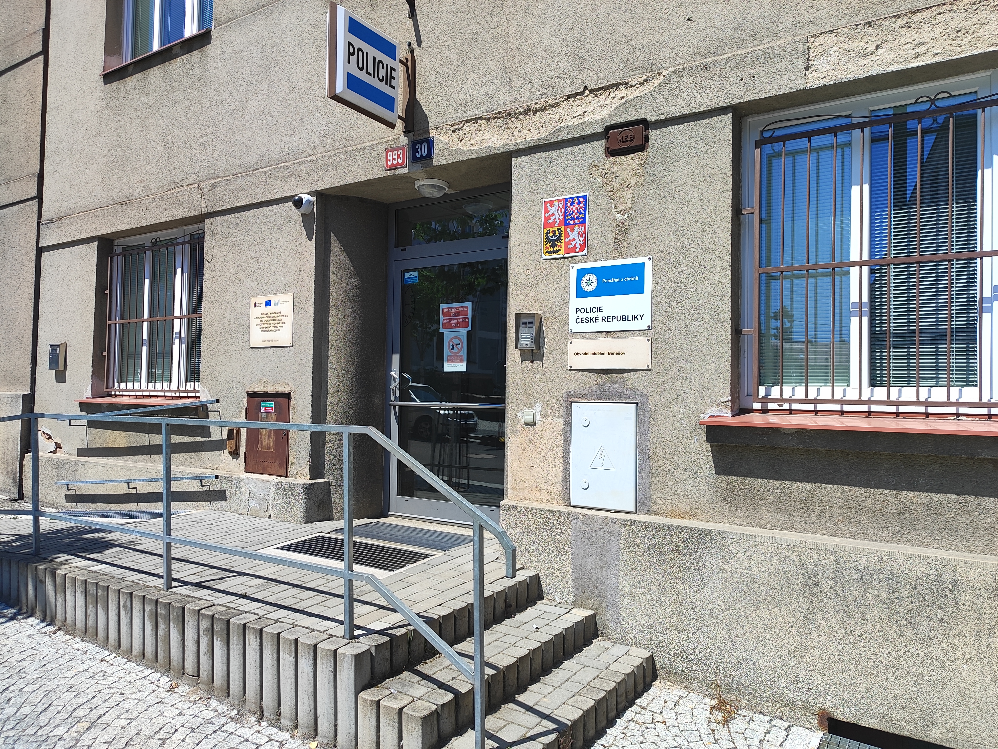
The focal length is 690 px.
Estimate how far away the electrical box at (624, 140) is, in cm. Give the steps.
Edges: (605, 137), (648, 137)
Real span ≈ 25.0 cm
Apparent span = 648 - 605 = 43 px
Depth = focal length * real span / apparent span = 690 * 25.0 / 43 = 401.2 cm
